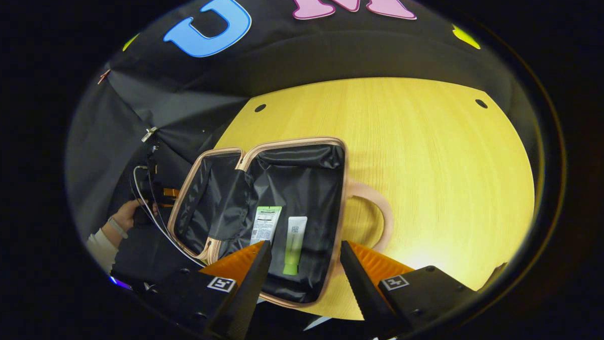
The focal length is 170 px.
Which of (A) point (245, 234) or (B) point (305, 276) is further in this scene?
(A) point (245, 234)

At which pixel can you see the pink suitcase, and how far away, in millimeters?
(344,190), 211 millimeters

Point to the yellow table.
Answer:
(430,165)

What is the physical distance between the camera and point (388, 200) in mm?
252

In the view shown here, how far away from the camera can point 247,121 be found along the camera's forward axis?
610 mm

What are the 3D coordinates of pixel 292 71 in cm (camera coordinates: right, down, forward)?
(-3.4, -42.8, 50.7)

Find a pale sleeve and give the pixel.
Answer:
(102, 247)

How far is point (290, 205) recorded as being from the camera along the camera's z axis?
297mm

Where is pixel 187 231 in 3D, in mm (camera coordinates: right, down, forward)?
(-294, 176, 306)

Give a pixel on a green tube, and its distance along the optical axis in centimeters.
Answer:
(294, 243), 24.7 centimeters

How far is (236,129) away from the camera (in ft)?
2.02

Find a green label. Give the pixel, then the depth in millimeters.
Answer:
(265, 224), 275 millimeters

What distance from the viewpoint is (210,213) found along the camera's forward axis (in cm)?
32.2

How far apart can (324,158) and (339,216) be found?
0.14 m

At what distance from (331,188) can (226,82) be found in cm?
67.0

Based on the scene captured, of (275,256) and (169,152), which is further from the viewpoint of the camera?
(169,152)

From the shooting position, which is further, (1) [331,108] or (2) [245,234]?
(1) [331,108]

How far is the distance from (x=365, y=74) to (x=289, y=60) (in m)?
0.28

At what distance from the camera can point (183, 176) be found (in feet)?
2.45

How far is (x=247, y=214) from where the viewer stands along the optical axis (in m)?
0.31

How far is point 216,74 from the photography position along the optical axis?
0.48 metres

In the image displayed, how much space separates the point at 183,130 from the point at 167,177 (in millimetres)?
319
